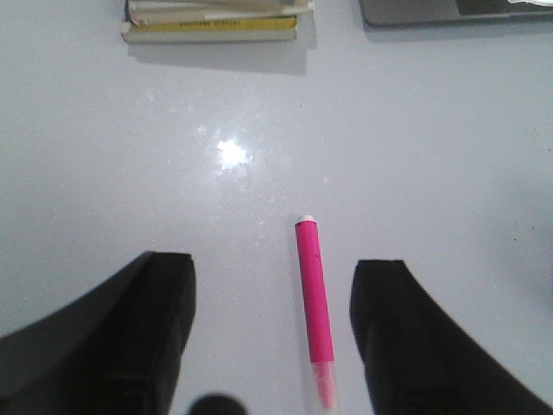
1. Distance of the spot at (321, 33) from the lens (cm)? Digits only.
38.7
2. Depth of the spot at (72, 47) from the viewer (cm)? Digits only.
38.1
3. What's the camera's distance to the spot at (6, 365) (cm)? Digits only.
6.4
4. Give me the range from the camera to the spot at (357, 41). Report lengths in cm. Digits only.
38.2
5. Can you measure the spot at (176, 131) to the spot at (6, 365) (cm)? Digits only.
29.5
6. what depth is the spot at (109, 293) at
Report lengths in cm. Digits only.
8.8
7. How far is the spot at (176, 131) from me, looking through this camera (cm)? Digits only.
34.7
